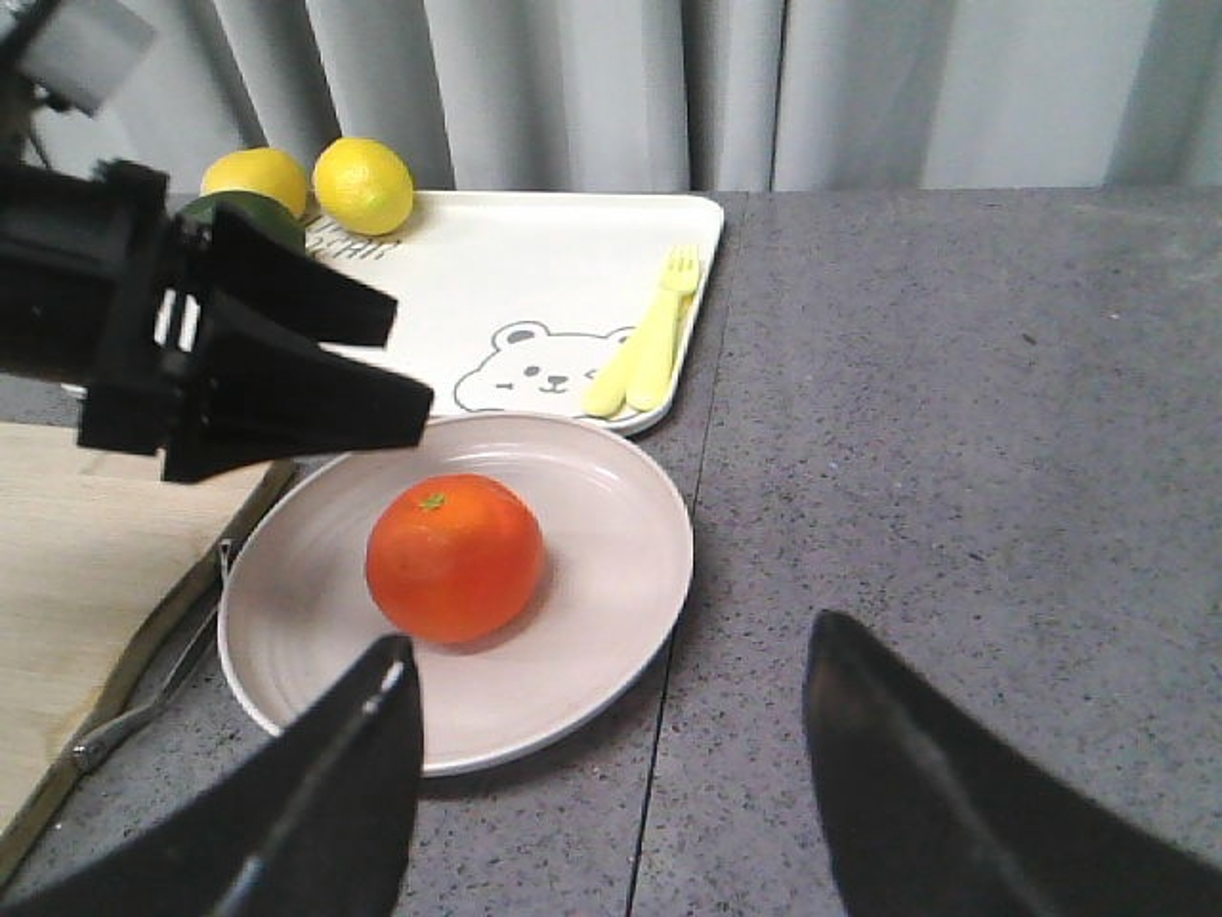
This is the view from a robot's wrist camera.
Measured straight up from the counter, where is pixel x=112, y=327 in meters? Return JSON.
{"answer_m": 0.190}
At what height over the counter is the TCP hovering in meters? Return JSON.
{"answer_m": 0.212}
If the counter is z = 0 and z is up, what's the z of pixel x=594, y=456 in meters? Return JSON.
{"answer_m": 0.016}
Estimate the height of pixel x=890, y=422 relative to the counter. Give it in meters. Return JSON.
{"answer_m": 0.000}
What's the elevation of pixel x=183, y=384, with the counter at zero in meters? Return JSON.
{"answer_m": 0.173}
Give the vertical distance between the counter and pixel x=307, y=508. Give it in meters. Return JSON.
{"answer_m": 0.017}
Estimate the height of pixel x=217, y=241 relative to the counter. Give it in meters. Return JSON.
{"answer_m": 0.174}
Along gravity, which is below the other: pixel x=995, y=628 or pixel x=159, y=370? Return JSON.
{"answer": "pixel x=995, y=628"}
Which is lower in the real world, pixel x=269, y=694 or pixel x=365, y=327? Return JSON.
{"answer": "pixel x=269, y=694"}
